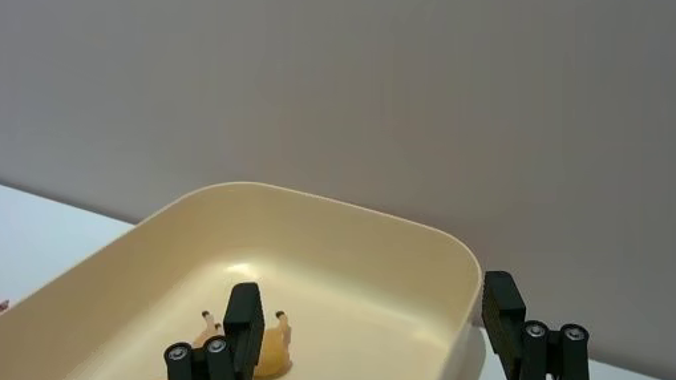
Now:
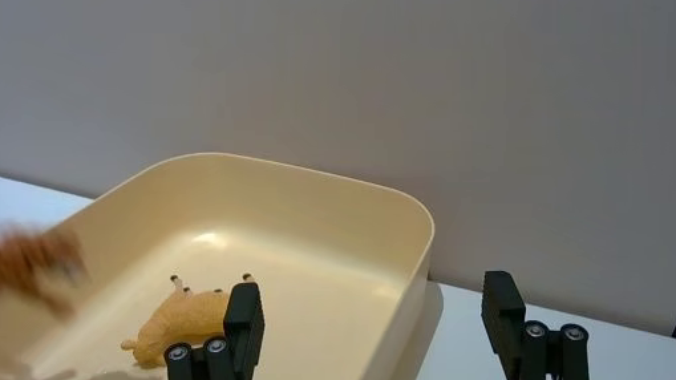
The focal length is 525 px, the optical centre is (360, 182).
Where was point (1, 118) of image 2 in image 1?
[40, 139]
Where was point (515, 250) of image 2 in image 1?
[566, 299]
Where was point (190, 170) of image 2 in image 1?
[225, 200]
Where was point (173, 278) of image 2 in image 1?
[204, 314]
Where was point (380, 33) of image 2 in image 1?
[430, 69]
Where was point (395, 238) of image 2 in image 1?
[436, 280]
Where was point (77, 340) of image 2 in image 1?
[106, 375]
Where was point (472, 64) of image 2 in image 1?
[528, 104]
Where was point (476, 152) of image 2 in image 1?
[528, 195]
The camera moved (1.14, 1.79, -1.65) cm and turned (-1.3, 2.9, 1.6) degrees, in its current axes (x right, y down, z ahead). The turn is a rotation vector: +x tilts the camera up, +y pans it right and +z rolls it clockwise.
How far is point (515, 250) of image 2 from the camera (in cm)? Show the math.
Same point in image 1: (566, 299)
Lens distortion: small
Without the rotation = (566, 299) rotated by (1.3, -2.9, -1.6) degrees = (538, 279)
Parallax in y = 279 - 250 = 29 px
Pixels from centre = 279 - 182 = 97 px
Depth = (focal length × move down - pixels from centre × move ahead) / parallax = (525 × 1.79 - 97 × (-1.65)) / 29 = (939.75 - (-160.05)) / 29 = 1099.8 / 29 = 37.9 cm
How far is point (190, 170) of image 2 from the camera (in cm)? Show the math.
Same point in image 1: (225, 200)
Lens distortion: small
Without the rotation = (225, 200) rotated by (1.3, -2.9, -1.6) degrees = (197, 192)
Parallax in y = 192 - 170 = 22 px
Pixels from centre = 192 - 182 = 10 px
Depth = (focal length × move down - pixels from centre × move ahead) / parallax = (525 × 1.79 - 10 × (-1.65)) / 22 = (939.75 - (-16.5)) / 22 = 956.25 / 22 = 43.5 cm
